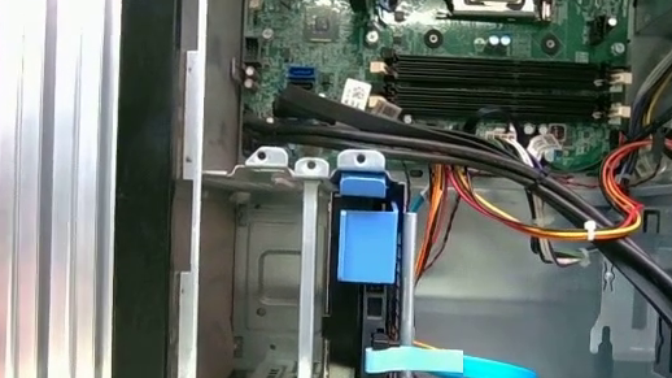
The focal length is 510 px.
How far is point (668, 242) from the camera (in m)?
0.280
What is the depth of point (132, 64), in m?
0.169
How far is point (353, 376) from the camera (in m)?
0.193
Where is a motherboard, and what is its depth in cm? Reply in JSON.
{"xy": [479, 20], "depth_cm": 32.5}
